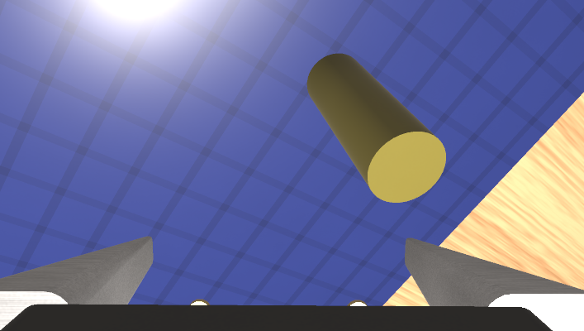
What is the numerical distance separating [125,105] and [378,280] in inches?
8.50

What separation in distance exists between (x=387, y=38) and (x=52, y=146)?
0.589ft

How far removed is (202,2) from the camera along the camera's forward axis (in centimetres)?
20.4

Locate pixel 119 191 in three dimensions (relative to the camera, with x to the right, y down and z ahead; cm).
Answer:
(-9.5, 1.4, 24.6)

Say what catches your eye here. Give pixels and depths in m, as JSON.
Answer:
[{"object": "cylinder", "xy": [376, 130], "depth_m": 0.167}]

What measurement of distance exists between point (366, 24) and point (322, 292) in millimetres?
190

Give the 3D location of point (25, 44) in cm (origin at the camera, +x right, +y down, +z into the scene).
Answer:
(-11.9, -5.4, 19.6)

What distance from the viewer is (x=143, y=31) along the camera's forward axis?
0.205 metres

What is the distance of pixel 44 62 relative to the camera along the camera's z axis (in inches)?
7.96

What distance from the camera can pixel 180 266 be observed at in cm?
28.4

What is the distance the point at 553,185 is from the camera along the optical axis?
32.1 centimetres

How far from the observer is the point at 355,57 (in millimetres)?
236

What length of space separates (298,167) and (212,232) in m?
0.067

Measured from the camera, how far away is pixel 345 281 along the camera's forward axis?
0.325 meters

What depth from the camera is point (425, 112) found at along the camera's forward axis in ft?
0.866
